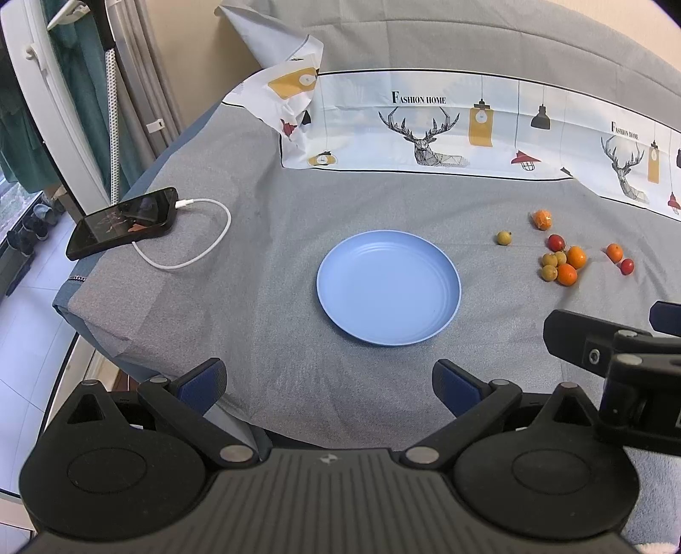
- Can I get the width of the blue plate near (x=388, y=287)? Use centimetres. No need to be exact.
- 20 cm
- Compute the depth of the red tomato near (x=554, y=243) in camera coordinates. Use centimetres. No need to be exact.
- 46 cm
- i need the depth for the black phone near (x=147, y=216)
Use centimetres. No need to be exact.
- 32 cm
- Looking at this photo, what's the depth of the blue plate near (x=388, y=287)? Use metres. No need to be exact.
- 0.44 m
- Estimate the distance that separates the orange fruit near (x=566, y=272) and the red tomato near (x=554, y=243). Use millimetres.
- 72 mm
